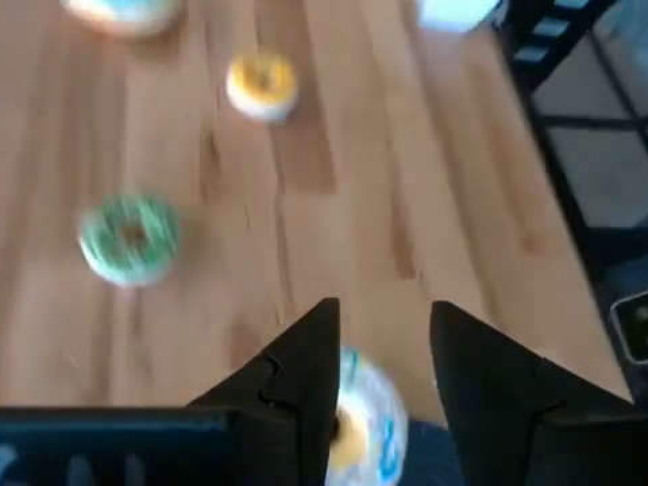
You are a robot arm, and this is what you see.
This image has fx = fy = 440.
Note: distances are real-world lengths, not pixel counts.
Query: Quick check: how far is the spot at pixel [56, 31] from the spot at pixel [116, 321]? Roughly is fine.
Result: 8 in
Query: Given the spot at pixel [191, 442] and the spot at pixel [498, 450], return the one farther from the camera.
Result: the spot at pixel [498, 450]
Query: Which one is closer to the lens, the spot at pixel [508, 97] or the spot at pixel [116, 321], in this image?
Result: the spot at pixel [116, 321]
Query: Find which of the spot at pixel [69, 448] and the spot at pixel [447, 201] lies farther from the camera.
Result: the spot at pixel [447, 201]
